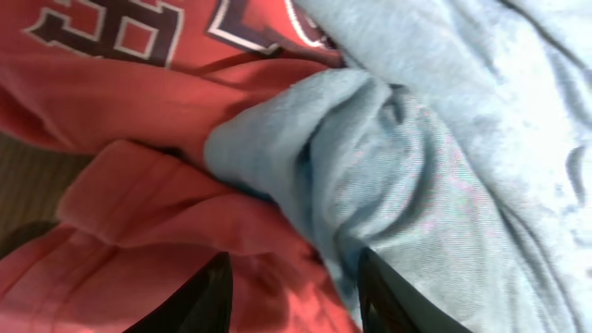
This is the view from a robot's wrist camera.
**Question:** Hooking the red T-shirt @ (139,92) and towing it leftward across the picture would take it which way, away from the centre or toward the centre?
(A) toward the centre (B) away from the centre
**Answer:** B

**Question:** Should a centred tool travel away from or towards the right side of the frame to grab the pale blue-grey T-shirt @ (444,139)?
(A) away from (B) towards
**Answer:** B

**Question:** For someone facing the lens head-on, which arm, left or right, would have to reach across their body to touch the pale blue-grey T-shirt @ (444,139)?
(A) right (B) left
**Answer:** A

